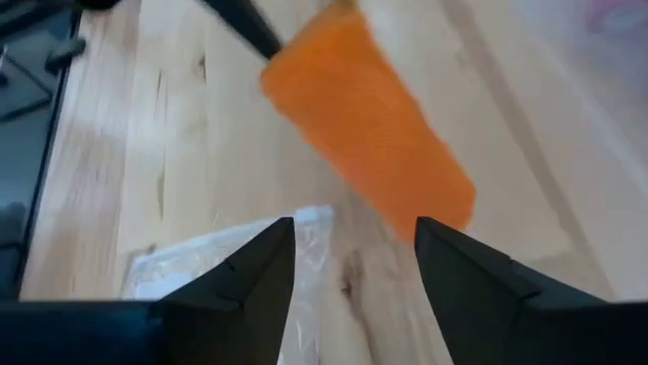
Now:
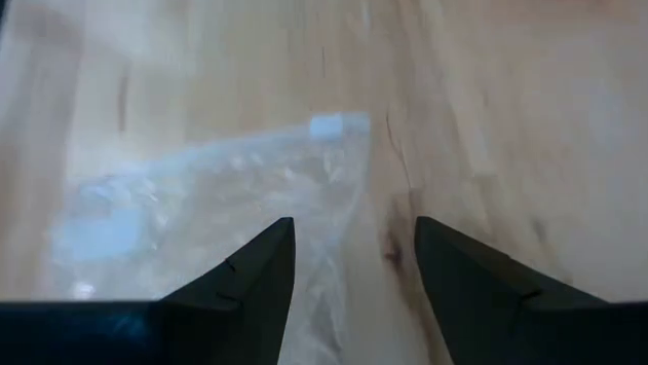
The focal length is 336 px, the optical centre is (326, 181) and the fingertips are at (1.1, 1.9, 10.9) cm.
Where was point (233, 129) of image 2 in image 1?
[244, 215]
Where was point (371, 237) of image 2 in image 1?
[334, 279]
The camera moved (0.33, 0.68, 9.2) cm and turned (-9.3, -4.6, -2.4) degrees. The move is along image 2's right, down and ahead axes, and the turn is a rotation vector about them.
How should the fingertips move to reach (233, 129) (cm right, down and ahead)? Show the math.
In image 1: (244, 215)
Lens distortion: small
Without the rotation = (244, 215) rotated by (9.3, 4.6, 2.4) degrees = (272, 157)
Disparity in x = 272 − 233 = 39 px
Pixels from centre = 272 − 326 = -54 px
Depth = (focal length × move right − pixels from centre × move ahead) / disparity = (336 × 0.33 − (-54) × 9.2) / 39 = (110.88 − (-496.8)) / 39 = 607.68 / 39 = 15.6 cm
Right of the camera = (x − centre x) × depth / focal length = (233 − 326) × 15.6 / 336 = -4.3 cm
Down from the camera = (y − centre y) × depth / focal length = (129 − 181) × 15.6 / 336 = -2.4 cm
Offset = (right, down, depth) − fingertips = (-4.3, -2.4, 15.6) − (1.1, 1.9, 10.9) = (-5.4, -4.3, 4.7) cm
Is that point where the fingertips would close? no
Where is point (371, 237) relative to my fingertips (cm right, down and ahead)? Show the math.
In image 1: (334, 279)
Lens distortion: small
Without the rotation = (334, 279) rotated by (9.3, 4.6, 2.4) degrees = (358, 223)
Disparity in y = 223 − 237 = -14 px
Pixels from centre = 223 − 181 = 42 px
Depth = (focal length × move down − pixels from centre × move ahead) / disparity = (336 × 0.68 − 42 × 9.2) / (-14) = (228.48 − 386.4) / (-14) = -157.92 / (-14) = 11.3 cm
Right of the camera = (x − centre x) × depth / focal length = (371 − 326) × 11.3 / 336 = 1.5 cm
Down from the camera = (y − centre y) × depth / focal length = (237 − 181) × 11.3 / 336 = 1.9 cm
Offset = (right, down, depth) − fingertips = (1.5, 1.9, 11.3) − (1.1, 1.9, 10.9) = (0.4, 0.0, 0.4) cm
Is that point where the fingertips would close? yes
